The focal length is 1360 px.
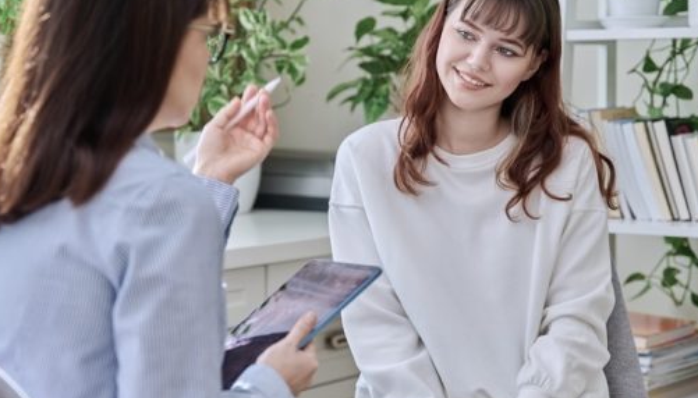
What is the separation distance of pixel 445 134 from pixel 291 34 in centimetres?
134

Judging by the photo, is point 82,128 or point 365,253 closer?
point 82,128

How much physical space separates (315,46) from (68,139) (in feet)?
7.13

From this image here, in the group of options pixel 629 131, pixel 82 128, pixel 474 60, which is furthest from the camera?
pixel 629 131

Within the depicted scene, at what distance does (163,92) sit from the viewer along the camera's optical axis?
1.19 metres

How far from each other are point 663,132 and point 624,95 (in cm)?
39

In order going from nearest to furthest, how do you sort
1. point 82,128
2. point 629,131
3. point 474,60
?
1. point 82,128
2. point 474,60
3. point 629,131

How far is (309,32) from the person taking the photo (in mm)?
3313

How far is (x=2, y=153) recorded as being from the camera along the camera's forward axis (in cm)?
120

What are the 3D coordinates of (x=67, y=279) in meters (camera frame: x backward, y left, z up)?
(-1.14, 0.24, -0.07)

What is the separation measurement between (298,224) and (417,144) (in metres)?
0.91

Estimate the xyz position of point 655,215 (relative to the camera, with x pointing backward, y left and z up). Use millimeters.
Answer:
(-2535, -569, -30)

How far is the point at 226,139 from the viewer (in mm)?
1563

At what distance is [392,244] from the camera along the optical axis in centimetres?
195

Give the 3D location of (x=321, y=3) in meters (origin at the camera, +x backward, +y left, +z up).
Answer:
(-3.29, 0.07, 0.48)

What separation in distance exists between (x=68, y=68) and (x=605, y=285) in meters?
1.01

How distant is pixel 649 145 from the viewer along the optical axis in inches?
98.8

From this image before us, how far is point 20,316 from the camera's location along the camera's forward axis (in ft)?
3.81

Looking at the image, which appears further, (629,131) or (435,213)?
(629,131)

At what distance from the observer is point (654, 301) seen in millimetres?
2888

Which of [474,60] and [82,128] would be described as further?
[474,60]

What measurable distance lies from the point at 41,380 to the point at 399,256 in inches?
33.5

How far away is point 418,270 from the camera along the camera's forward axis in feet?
6.38
